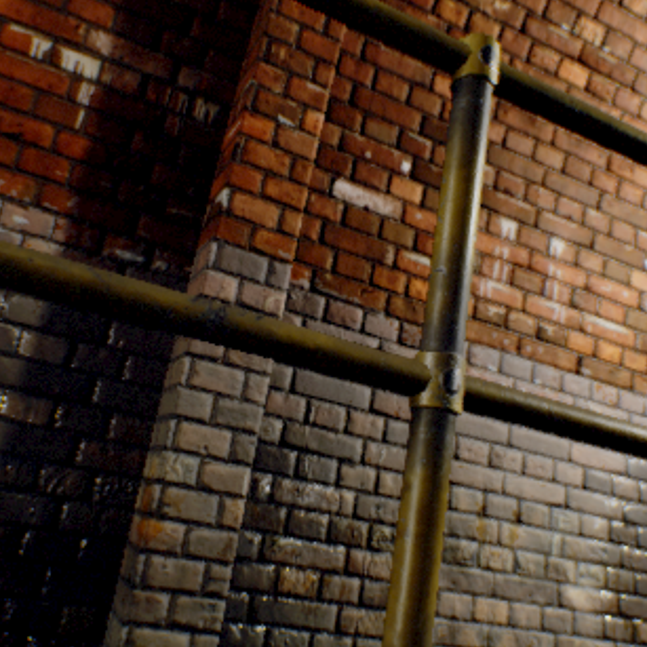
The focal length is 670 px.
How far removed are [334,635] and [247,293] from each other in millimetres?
1162

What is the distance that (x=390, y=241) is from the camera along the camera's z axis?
258cm

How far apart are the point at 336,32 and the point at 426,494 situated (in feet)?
6.23

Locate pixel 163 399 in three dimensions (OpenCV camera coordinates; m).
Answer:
(-0.50, 0.24, 2.09)

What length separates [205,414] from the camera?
1.96m

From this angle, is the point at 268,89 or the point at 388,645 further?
the point at 268,89

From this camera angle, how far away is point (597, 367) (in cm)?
292

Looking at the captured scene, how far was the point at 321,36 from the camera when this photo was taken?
89.8 inches

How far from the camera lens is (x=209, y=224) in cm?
216

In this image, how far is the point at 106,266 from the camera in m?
2.12

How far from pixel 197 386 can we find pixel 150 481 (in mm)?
301

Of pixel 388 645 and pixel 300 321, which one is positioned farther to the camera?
pixel 300 321

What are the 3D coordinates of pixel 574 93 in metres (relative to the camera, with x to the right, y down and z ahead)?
(1.08, -0.99, 2.94)

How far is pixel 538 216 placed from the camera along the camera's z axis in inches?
114

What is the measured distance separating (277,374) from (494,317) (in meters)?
0.97

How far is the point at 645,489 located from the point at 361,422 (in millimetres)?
1394

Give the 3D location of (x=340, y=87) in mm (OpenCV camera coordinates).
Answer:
(60, -890, 2547)

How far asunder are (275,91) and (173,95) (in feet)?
1.19

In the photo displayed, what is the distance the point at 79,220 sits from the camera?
2.11m

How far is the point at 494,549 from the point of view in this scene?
255 centimetres

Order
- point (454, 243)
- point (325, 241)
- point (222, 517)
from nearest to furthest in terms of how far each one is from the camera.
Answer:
point (454, 243) < point (222, 517) < point (325, 241)

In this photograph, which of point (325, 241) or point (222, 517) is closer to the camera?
point (222, 517)

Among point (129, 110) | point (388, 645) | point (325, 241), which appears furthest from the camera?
point (325, 241)
